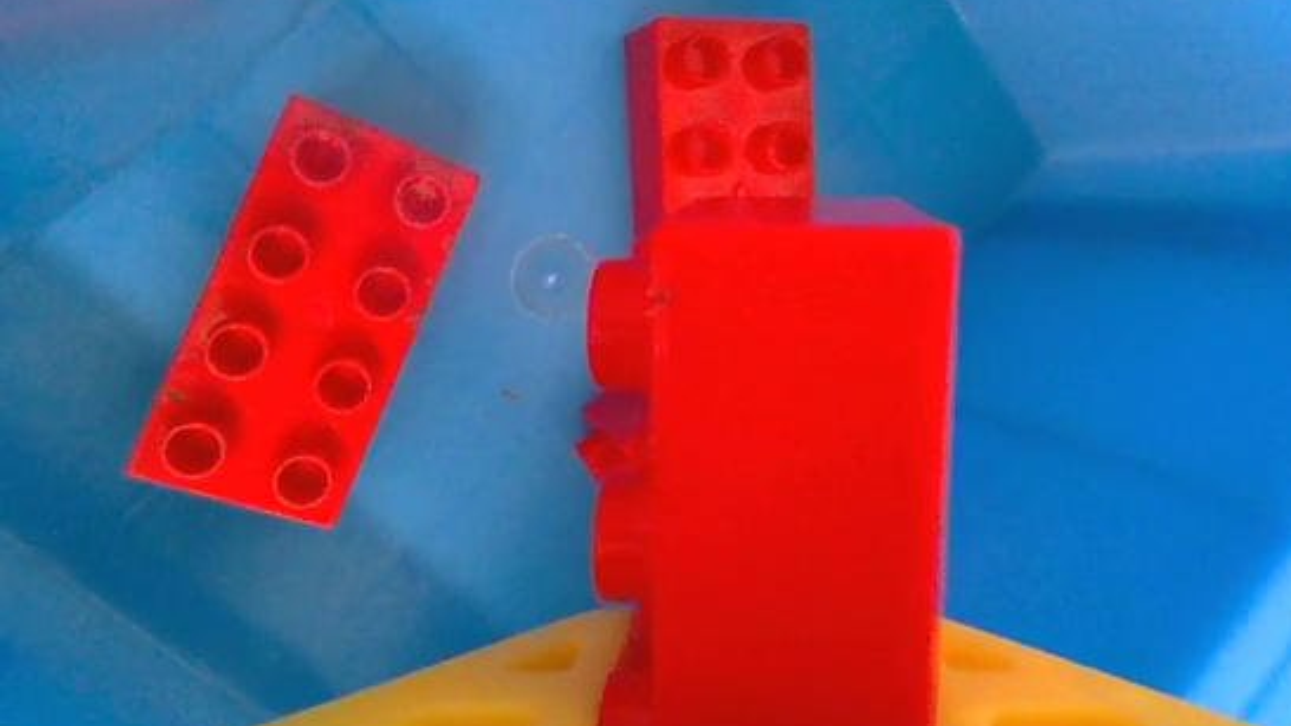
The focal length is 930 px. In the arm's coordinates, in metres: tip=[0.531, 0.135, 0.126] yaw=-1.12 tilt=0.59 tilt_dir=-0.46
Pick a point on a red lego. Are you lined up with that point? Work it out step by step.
Red lego: pixel (270, 403)
Where the gripper would land: (523, 442)
Error right in the picture ≈ -0.044 m
Error up in the picture ≈ 0.016 m
Picture right, in the arm's axes = (cos(yaw), sin(yaw)) = (cos(-1.12), sin(-1.12)) = (0.436, -0.900)
Picture up, in the arm's axes = (-sin(yaw), cos(yaw)) = (0.900, 0.436)
Move = error right · picture right + error up · picture up = -0.044 · (0.436, -0.900) + 0.016 · (0.900, 0.436) = (-0.005, 0.047) m
Target = tip + move = (0.531, 0.135) + (-0.005, 0.047) = (0.526, 0.182) m
Distance to move = √((-0.005)² + 0.047²) = 0.047 m
Lined up (within 0.02 m)? 0.047 ≥ 0.02, so no
